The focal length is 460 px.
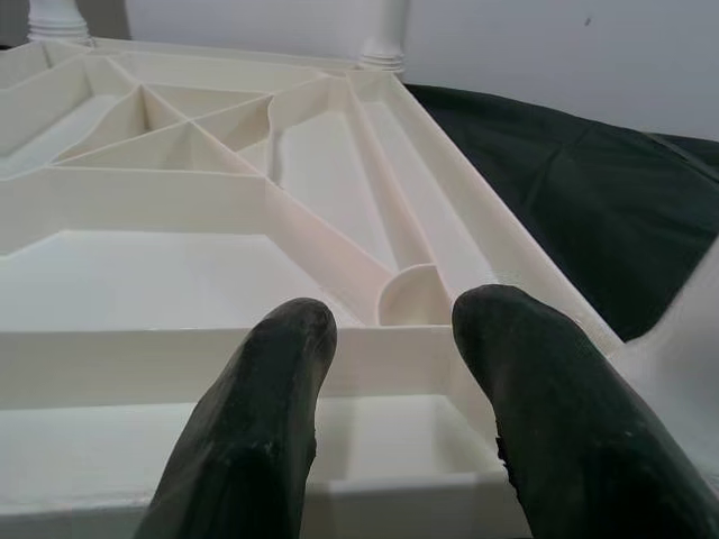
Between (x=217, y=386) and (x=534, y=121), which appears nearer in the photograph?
(x=217, y=386)

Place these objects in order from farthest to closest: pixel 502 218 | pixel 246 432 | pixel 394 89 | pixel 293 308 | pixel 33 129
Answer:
pixel 394 89, pixel 33 129, pixel 502 218, pixel 293 308, pixel 246 432

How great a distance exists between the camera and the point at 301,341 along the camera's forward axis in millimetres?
78

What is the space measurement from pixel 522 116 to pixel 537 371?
16.19 inches

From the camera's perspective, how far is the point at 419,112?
0.345 metres

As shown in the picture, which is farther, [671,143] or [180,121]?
[671,143]

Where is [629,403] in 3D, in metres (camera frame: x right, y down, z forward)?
(0.036, 0.019, 0.061)

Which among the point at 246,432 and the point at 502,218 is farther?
the point at 502,218

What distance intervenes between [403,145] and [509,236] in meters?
0.167

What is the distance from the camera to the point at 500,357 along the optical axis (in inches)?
3.12

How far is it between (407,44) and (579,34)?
0.165 meters

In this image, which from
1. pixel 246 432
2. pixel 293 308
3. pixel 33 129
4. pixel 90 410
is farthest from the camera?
pixel 33 129

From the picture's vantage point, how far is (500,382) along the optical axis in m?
0.078

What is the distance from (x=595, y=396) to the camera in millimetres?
61

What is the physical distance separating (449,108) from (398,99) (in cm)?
4.9

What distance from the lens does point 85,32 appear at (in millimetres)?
439

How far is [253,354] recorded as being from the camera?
0.071 meters

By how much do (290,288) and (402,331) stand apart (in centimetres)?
6.2

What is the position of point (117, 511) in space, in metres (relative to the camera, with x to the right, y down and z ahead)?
(-0.045, 0.047, 0.086)

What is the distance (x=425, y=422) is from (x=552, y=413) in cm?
7.6

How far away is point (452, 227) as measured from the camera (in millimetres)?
211

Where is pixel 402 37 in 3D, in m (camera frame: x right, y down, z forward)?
(0.042, -0.219, 0.443)

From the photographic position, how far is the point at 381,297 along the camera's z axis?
153mm
